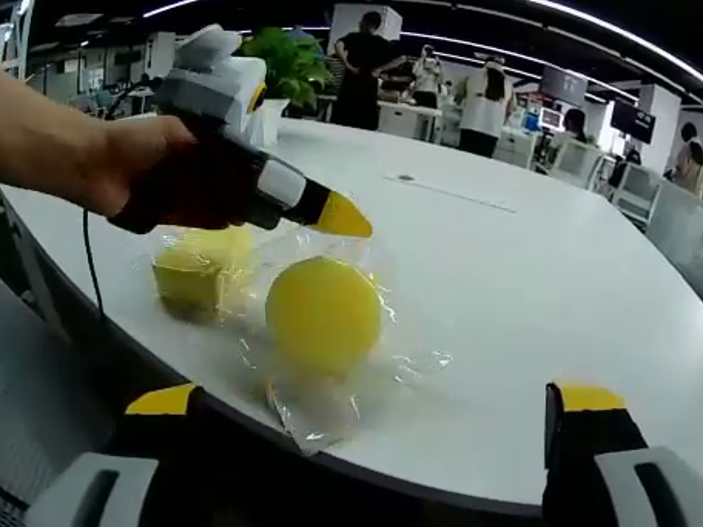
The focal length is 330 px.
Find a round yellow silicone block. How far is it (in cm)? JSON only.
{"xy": [324, 318], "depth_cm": 21.5}
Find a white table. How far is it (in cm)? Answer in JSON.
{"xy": [543, 299], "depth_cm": 35.2}
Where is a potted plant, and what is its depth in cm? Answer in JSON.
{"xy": [284, 60], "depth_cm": 70.4}
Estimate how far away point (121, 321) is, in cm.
22.1
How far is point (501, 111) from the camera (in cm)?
237.8
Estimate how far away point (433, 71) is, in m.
3.656
